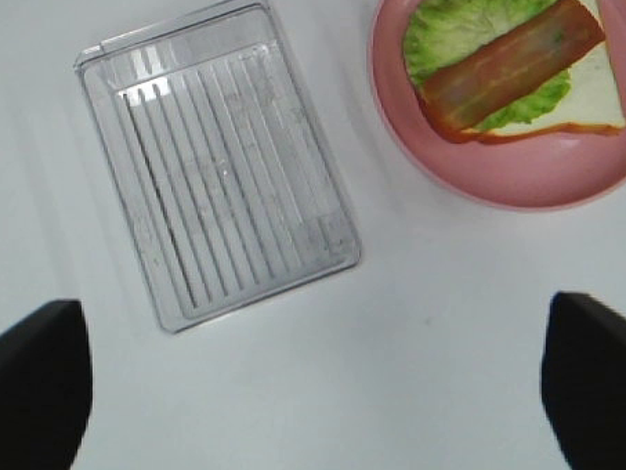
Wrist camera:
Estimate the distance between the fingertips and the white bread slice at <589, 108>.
roughly 39.3 cm

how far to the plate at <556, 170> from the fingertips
roughly 38.8 cm

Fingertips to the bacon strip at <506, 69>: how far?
roughly 37.5 cm

